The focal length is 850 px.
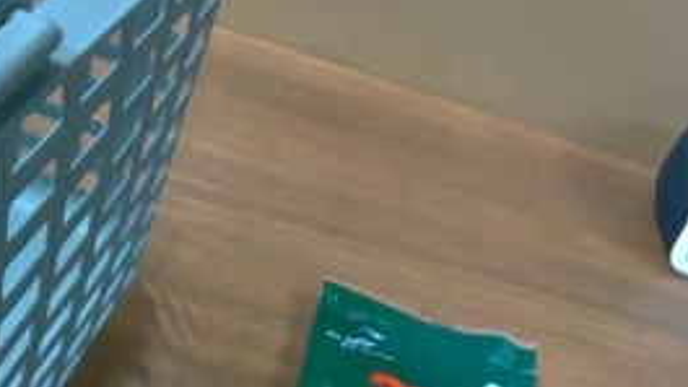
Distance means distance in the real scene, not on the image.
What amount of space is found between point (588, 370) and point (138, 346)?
0.288 meters

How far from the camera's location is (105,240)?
1.055ft

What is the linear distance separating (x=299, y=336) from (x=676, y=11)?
1.396ft

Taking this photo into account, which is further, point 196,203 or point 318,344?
point 196,203

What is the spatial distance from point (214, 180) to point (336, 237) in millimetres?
94

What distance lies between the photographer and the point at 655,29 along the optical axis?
2.347ft

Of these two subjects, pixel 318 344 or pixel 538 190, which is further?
pixel 538 190

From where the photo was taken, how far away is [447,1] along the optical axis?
72.4 cm

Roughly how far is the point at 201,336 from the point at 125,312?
4.5 centimetres

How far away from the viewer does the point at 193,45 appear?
31.5 centimetres

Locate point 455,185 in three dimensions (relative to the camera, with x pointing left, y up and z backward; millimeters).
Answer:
(-86, 5, -667)

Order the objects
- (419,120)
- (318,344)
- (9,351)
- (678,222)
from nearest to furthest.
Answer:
(9,351) < (318,344) < (678,222) < (419,120)

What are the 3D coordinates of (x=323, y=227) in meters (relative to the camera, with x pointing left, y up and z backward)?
(0.015, -0.024, -0.582)

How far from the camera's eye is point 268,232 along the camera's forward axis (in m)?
0.563

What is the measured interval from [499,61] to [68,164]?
1.864 feet

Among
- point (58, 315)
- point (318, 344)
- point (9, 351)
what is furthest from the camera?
point (318, 344)

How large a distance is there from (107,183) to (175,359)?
19.7 centimetres

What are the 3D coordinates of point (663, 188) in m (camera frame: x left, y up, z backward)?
(-0.263, 0.003, -0.708)

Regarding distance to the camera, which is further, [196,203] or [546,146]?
[546,146]

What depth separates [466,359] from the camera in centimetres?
50.0

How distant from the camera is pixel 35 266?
0.796 ft

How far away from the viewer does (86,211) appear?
27.2 cm

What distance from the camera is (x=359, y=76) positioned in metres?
0.755
